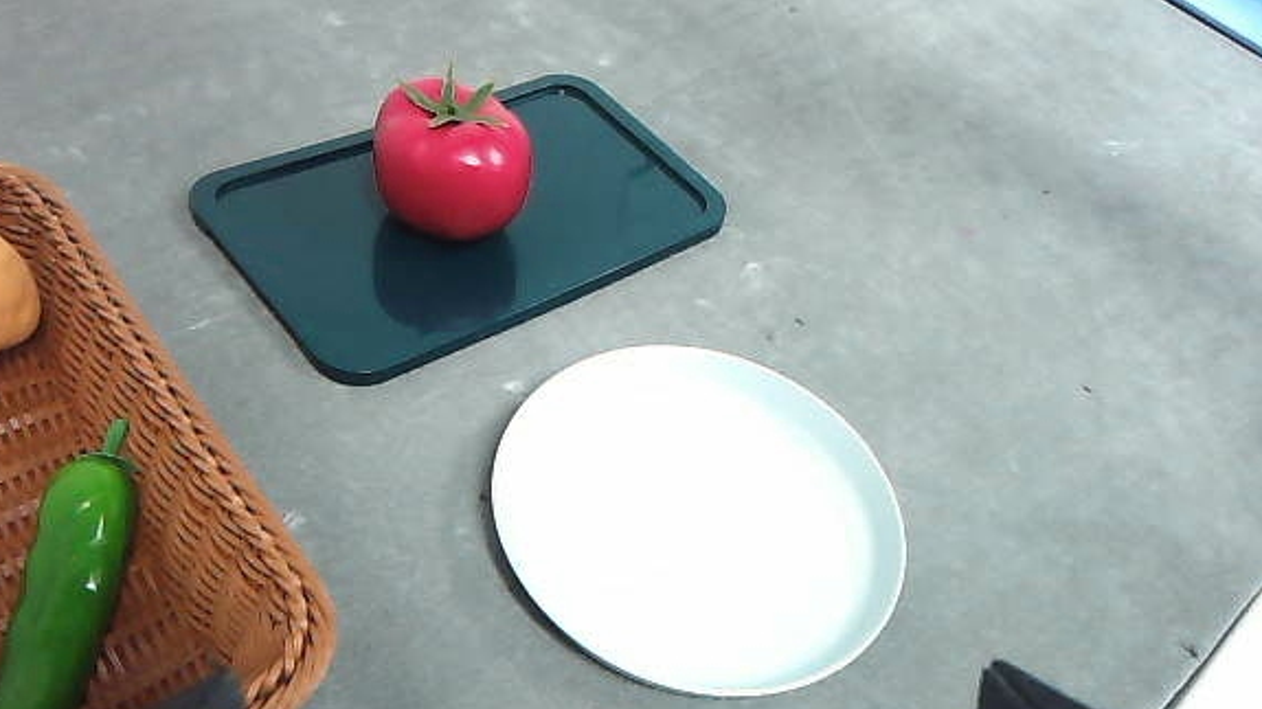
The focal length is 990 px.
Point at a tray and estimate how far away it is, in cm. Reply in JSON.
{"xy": [600, 205], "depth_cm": 58.5}
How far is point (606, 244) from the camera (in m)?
0.563
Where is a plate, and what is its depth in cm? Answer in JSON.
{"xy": [696, 516], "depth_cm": 45.5}
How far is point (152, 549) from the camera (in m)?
0.383
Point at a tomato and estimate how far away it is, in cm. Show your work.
Pixel: (455, 159)
Edge pixels: (454, 80), (454, 240)
Size in the image = 240 − 80 = 160 px
Real size ≈ 8.1 cm
Depth = focal length × real size / size in the image = 990 × 8.1 / 160 = 50.1 cm
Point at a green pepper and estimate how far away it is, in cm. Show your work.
Pixel: (53, 620)
Edge pixels: (9, 626), (95, 663)
Size in the image = √((95 − 9)² + (663 − 626)²) = 94 px
Real size ≈ 3.0 cm
Depth = focal length × real size / size in the image = 990 × 3.0 / 94 = 31.6 cm
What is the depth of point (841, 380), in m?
0.534
